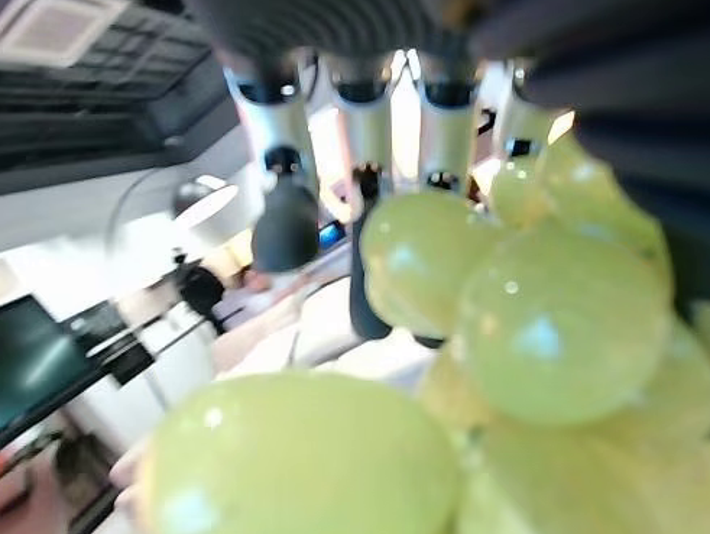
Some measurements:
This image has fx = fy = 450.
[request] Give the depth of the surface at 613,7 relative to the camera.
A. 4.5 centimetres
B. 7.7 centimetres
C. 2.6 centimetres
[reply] A
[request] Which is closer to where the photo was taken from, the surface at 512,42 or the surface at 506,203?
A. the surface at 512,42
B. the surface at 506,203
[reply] A
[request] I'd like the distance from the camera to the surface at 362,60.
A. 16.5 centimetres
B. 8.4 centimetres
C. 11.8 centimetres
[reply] B
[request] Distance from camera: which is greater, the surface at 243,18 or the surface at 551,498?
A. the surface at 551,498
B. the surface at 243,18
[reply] B
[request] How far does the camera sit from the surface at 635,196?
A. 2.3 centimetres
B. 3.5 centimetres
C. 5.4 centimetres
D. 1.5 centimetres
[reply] C
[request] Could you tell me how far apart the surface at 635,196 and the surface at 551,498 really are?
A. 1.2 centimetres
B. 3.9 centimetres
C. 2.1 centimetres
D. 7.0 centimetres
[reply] B
